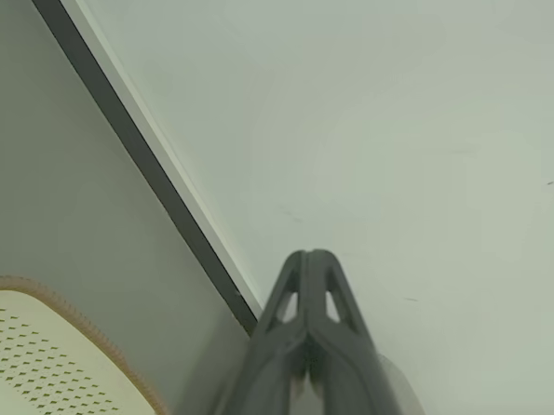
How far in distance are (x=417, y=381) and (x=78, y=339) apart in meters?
0.68

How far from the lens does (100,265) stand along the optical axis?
65.7cm

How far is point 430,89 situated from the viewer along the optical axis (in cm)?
58.5

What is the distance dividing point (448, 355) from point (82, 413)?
63.3cm

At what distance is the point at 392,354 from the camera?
2.734 ft

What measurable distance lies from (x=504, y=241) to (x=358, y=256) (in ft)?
0.75

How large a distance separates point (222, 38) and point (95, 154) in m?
0.26

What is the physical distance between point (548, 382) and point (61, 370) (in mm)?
819

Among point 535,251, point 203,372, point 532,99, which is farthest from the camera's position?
point 203,372

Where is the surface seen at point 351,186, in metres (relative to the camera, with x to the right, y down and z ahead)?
(0.118, -0.031, 0.682)

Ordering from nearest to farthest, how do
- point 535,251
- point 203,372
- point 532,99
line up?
1. point 532,99
2. point 535,251
3. point 203,372

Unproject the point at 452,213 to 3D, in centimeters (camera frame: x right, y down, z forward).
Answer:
(27.1, 0.9, 66.0)

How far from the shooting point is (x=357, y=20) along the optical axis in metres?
0.57

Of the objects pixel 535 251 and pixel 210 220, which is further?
pixel 210 220

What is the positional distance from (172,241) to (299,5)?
43.4 centimetres

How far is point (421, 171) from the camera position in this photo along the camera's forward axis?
2.104 ft

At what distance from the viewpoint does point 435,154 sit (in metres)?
0.62

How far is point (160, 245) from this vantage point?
2.497 feet

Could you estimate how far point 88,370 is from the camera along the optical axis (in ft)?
1.49

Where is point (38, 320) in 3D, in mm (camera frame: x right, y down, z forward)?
(-224, 107, 420)

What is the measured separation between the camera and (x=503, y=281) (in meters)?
0.69

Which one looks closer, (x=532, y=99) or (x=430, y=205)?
(x=532, y=99)

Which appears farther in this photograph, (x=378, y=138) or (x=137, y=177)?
(x=137, y=177)
